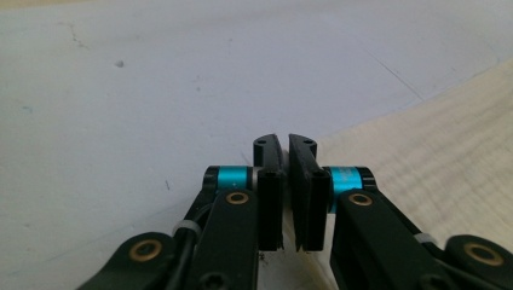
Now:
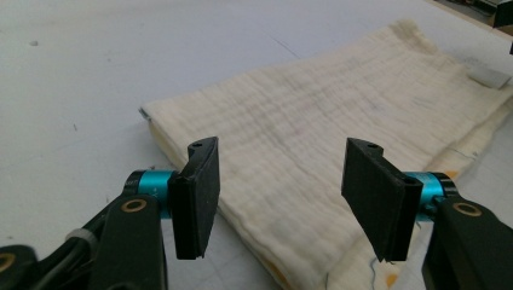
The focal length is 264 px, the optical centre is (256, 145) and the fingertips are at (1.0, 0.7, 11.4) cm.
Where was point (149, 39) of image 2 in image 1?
[239, 60]
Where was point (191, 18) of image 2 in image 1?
[283, 33]
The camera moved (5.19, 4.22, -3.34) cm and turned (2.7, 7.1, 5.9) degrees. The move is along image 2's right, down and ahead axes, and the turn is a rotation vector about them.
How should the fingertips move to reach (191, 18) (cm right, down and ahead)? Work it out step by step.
In image 1: (283, 33)
Lens distortion: small
Without the rotation = (283, 33) rotated by (-2.7, -7.1, -5.9) degrees = (239, 47)
Parallax in x = 239 - 191 = 48 px
Pixels from centre = 239 - 256 = -17 px
Depth = (focal length * move right - pixels from centre * move ahead) / parallax = (264 * 5.19 - (-17) * (-3.34)) / 48 = (1370.16 - 56.78) / 48 = 1313.38 / 48 = 27.4 cm
Right of the camera = (x - centre x) * depth / focal length = (191 - 256) * 27.4 / 264 = -6.7 cm
Down from the camera = (y - centre y) * depth / focal length = (18 - 145) * 27.4 / 264 = -13.2 cm
Offset = (right, down, depth) - fingertips = (-6.7, -13.2, 27.4) - (1.0, 0.7, 11.4) = (-7.7, -13.9, 16.0) cm
Is that point where the fingertips would close? no
